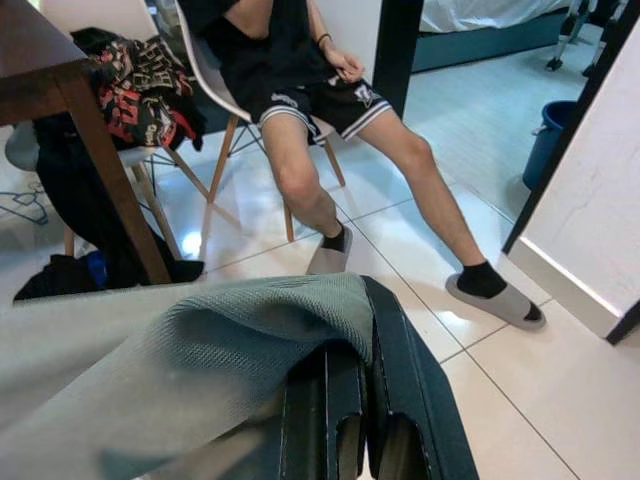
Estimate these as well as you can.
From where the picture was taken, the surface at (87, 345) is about 10.1 centimetres away.
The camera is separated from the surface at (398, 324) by 8.1 centimetres.
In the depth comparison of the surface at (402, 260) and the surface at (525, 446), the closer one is the surface at (525, 446).
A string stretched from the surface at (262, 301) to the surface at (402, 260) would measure 127.1 centimetres.
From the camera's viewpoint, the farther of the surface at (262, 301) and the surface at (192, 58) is the surface at (192, 58).
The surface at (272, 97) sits 97.4 centimetres from the camera.
